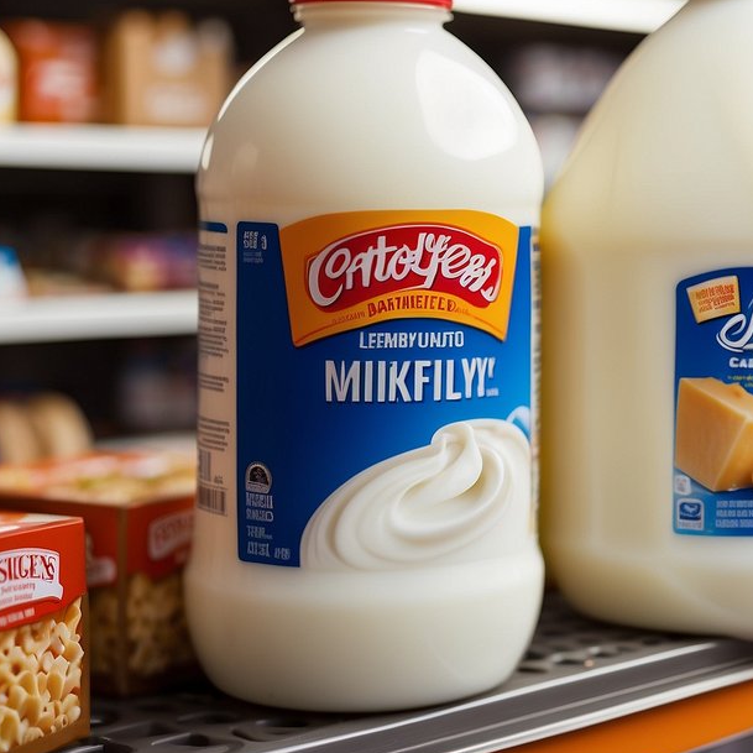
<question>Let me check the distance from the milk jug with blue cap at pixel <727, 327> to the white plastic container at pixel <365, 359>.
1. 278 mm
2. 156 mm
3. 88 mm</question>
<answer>2</answer>
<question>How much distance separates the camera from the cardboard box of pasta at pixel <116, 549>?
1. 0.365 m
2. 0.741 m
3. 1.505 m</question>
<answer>2</answer>
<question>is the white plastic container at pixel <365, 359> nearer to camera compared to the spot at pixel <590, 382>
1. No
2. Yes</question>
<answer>2</answer>
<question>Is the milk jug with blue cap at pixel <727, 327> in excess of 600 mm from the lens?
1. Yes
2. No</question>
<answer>1</answer>
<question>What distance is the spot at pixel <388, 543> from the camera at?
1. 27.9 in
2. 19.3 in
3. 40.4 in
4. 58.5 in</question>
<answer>1</answer>
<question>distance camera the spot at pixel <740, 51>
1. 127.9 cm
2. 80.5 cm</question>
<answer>2</answer>
